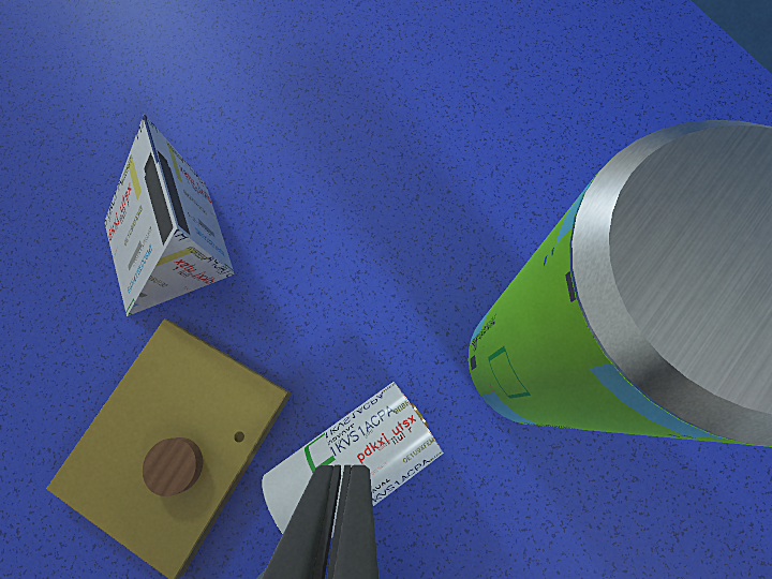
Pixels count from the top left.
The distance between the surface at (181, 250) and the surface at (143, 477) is 9.1 cm.
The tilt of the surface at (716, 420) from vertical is 45°.
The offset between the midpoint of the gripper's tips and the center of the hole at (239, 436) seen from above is 5.0 cm.
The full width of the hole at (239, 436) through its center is 0.4 cm.
